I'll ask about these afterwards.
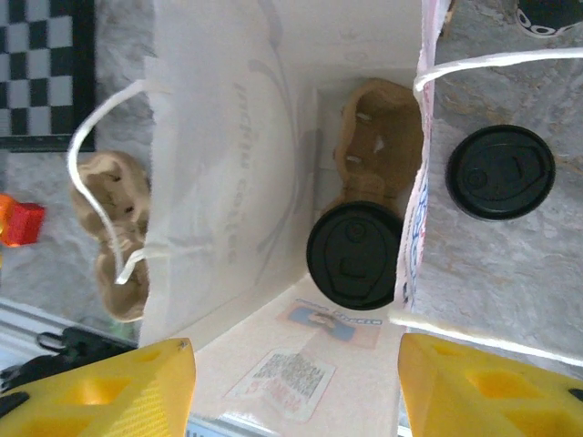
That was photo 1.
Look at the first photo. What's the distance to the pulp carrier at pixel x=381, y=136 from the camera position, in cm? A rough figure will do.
39 centimetres
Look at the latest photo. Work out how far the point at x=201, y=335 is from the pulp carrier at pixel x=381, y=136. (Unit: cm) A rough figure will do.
29 centimetres
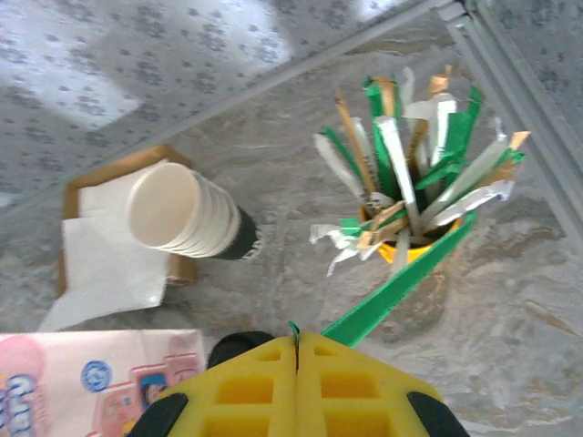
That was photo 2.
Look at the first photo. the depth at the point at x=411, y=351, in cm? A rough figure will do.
9 centimetres
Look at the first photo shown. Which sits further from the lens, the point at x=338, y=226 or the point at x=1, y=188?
the point at x=1, y=188
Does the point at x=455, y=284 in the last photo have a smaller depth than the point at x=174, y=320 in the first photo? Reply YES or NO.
NO
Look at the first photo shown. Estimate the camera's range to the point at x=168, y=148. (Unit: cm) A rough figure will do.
15 centimetres
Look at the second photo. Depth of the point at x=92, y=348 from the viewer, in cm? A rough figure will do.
34 centimetres
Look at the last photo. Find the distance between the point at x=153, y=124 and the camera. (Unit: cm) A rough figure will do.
64 centimetres
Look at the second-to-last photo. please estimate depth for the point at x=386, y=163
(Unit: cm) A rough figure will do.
39 centimetres
